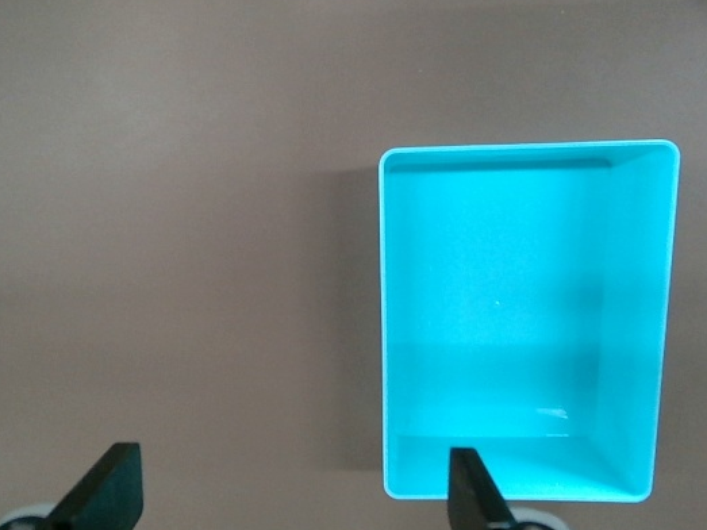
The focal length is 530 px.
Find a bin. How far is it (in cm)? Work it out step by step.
Position in the image: (656, 318)
Edges: (381, 321), (665, 321)
Apparent size = 665 − 381 = 284 px
Physical size ≈ 26.3 cm
Distance from the camera = focal length × physical size / apparent size = 530 × 26.3 / 284 = 49.1 cm
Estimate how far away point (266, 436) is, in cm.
59.6
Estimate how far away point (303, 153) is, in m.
0.540
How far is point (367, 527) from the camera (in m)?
0.606
